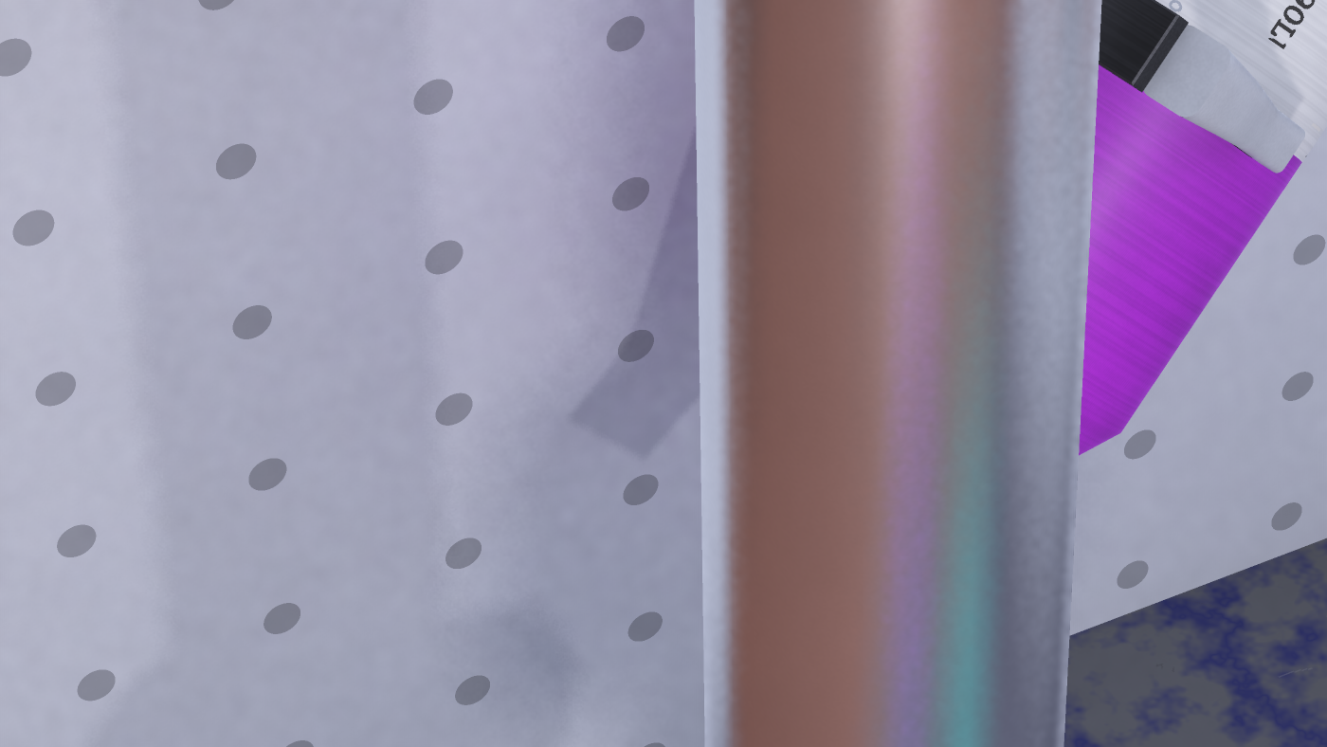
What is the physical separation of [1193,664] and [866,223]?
66.0 centimetres

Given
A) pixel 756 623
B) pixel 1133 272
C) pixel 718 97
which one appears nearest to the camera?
pixel 718 97

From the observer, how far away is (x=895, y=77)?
0.825 metres

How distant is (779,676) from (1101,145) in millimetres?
304

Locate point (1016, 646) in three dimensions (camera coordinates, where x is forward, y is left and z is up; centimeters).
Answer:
(92.1, -6.3, -4.8)

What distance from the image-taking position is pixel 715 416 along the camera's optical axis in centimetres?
90.3

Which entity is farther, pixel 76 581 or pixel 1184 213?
pixel 76 581

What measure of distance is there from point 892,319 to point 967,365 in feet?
0.058

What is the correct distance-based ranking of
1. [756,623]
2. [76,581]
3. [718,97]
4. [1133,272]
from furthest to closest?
[76,581]
[1133,272]
[756,623]
[718,97]

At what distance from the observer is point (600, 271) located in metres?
1.315

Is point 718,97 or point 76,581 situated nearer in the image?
point 718,97

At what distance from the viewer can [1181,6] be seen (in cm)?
119.4

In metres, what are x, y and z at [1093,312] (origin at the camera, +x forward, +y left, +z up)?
(1.204, -0.100, 0.014)

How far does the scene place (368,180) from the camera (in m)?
1.258

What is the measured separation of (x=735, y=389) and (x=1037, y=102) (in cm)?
8.3

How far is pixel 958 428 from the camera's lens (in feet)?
2.877

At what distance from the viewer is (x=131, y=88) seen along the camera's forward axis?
3.956ft

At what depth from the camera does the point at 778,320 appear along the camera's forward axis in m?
0.869

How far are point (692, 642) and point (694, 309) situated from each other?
4.79 inches

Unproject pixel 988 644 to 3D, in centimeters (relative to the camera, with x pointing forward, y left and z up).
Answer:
(91.5, -5.7, -4.8)

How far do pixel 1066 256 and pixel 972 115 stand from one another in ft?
0.157

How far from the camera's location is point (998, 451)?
2.905 ft
